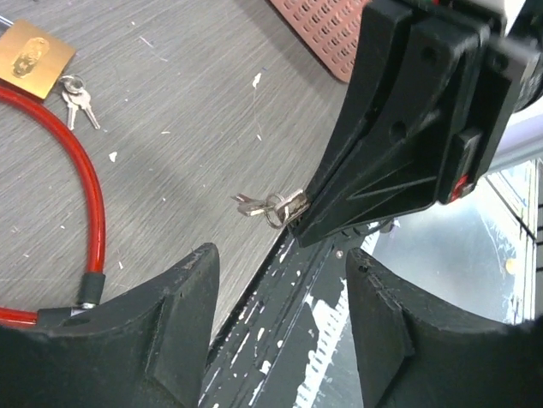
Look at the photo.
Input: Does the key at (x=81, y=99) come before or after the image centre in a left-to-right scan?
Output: before
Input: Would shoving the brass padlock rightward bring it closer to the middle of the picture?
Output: yes
